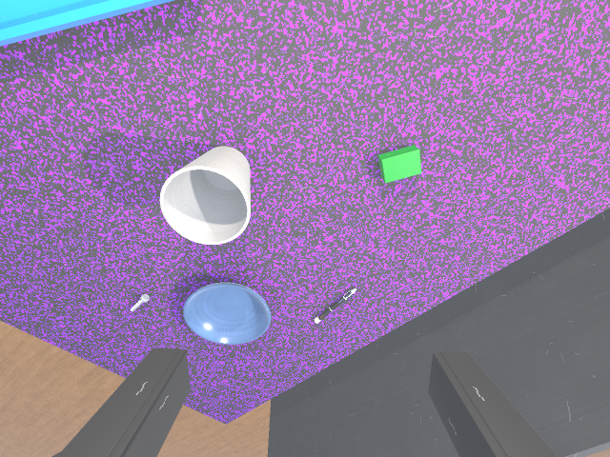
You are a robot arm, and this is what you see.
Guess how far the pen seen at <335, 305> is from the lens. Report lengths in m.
0.463
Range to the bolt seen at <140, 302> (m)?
0.444
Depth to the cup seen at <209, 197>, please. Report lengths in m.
0.338
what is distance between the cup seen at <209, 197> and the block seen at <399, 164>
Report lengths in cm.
21.6
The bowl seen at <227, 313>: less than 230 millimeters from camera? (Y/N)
N
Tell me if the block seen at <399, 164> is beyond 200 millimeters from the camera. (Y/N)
Y
